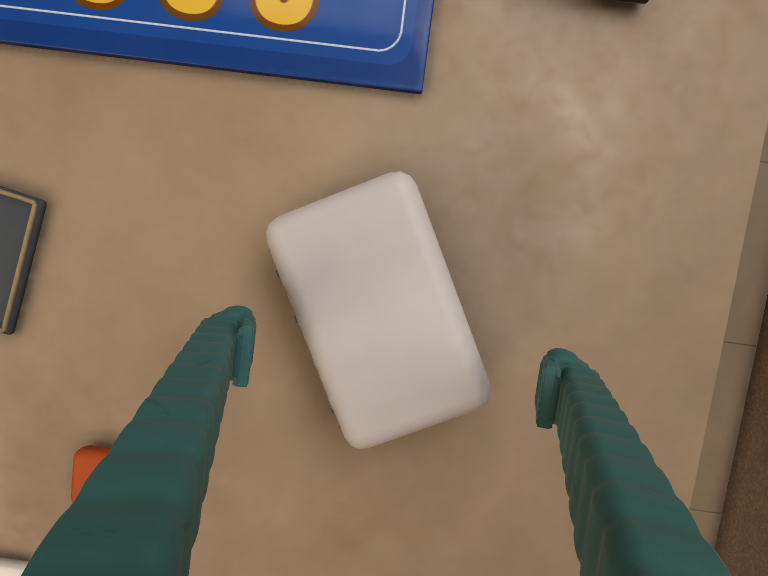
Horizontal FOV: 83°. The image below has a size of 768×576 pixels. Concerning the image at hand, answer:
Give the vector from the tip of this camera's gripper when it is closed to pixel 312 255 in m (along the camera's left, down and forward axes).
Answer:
(0.059, -0.073, 0.011)

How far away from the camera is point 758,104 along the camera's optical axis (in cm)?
36.7

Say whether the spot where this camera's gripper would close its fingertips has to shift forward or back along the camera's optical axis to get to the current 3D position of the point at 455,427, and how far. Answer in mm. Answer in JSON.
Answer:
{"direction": "forward", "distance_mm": 101}

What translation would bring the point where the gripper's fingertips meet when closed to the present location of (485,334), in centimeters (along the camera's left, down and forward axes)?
(-8.4, -0.8, 9.3)

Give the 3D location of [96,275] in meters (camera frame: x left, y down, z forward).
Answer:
(0.264, -0.012, 0.399)

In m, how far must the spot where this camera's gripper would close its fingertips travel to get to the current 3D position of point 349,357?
0.037

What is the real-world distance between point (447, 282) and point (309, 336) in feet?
0.356

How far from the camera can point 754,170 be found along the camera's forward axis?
0.372 meters

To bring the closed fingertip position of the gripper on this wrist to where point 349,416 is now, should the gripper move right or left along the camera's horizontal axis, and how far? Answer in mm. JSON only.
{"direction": "left", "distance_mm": 33}

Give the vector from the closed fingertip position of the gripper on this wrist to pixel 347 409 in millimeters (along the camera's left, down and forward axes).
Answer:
(35, 40, 21)

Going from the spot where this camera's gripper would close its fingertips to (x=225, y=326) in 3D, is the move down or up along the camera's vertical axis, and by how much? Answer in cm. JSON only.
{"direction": "up", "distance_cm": 2.7}

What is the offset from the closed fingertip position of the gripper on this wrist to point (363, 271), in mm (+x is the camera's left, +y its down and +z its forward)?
(22, -62, 11)

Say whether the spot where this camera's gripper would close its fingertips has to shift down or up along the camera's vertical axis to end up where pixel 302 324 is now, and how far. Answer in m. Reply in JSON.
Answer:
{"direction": "up", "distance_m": 0.023}

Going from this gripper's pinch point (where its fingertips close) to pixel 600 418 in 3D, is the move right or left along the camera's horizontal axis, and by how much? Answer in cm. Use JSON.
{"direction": "right", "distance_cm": 8.0}

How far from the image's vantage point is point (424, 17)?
36.2 centimetres

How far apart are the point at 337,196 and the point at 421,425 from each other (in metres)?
0.179

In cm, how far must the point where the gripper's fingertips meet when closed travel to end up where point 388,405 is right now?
4.1

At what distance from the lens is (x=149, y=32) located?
371 millimetres

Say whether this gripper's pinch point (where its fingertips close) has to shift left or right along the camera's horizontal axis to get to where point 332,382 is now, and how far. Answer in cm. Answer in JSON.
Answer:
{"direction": "left", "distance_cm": 4.6}

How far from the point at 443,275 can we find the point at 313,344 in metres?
0.107
